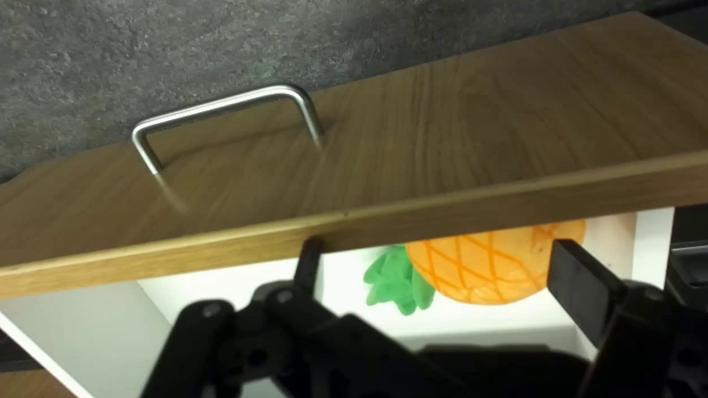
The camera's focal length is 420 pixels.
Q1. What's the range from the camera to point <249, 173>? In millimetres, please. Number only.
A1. 204

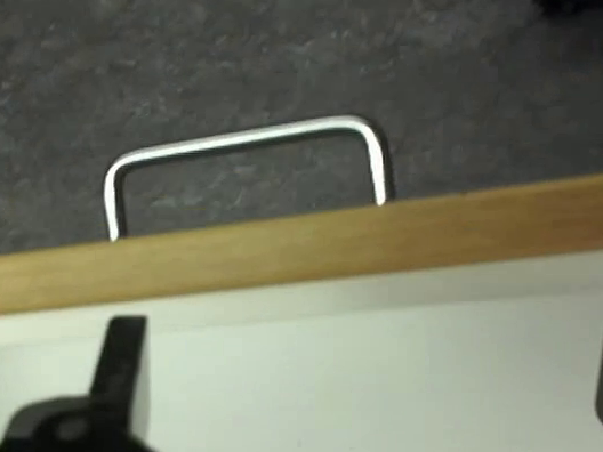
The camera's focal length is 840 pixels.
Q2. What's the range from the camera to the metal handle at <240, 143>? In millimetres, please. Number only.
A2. 1075

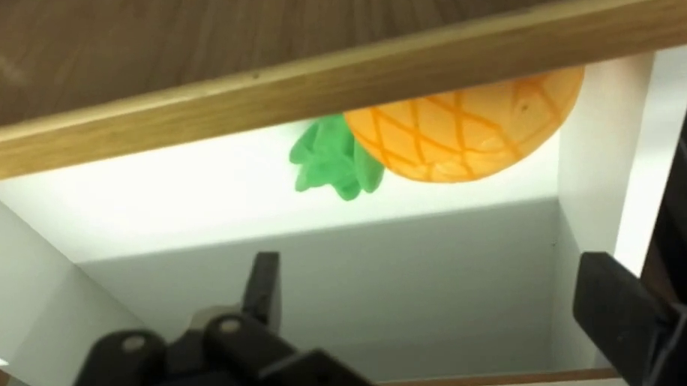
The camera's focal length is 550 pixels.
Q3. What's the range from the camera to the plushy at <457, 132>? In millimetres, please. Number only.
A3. 203

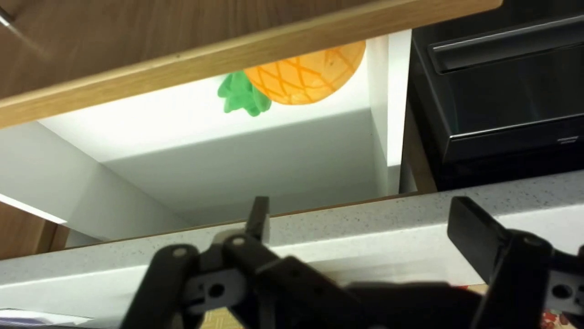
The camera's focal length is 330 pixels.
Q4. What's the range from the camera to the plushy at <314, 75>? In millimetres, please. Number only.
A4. 225

